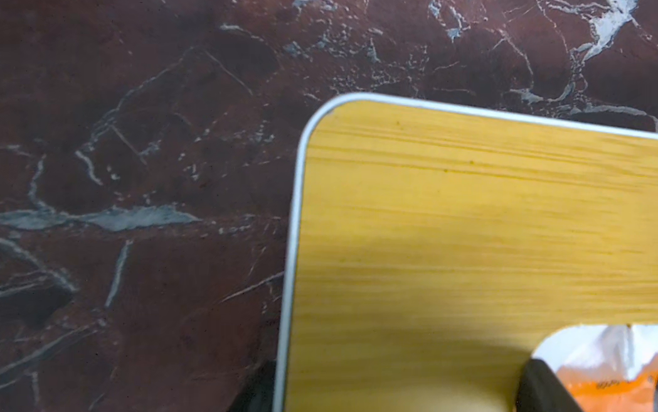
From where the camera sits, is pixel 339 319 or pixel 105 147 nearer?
pixel 339 319

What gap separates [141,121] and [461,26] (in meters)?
0.151

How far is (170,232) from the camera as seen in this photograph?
17.6 centimetres

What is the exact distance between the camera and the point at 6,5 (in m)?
0.174

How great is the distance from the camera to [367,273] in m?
0.087

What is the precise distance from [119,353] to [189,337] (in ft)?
0.073

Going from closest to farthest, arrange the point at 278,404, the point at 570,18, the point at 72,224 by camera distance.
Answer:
the point at 278,404 < the point at 72,224 < the point at 570,18

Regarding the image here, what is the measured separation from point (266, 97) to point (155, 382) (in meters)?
0.106

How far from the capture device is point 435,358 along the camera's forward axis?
0.290ft

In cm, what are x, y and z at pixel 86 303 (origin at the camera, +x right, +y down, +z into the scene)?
(-8.2, 2.9, 17.1)

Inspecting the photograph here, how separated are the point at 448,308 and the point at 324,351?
1.03 inches

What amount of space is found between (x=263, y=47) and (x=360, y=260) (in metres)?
0.129

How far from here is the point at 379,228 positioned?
3.48 inches

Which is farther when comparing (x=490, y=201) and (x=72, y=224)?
(x=72, y=224)

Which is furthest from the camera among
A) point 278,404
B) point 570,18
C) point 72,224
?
point 570,18

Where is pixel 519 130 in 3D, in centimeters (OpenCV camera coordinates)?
(4.6, -1.7, 9.4)

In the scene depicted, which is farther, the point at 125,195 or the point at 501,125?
the point at 125,195

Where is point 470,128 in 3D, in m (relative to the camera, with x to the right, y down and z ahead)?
(0.033, -0.017, 0.093)

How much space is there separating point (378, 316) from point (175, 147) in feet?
0.400

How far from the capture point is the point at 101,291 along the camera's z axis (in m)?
0.172

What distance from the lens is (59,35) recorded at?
0.576 ft

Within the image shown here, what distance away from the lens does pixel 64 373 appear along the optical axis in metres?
0.169

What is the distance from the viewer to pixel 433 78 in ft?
0.640
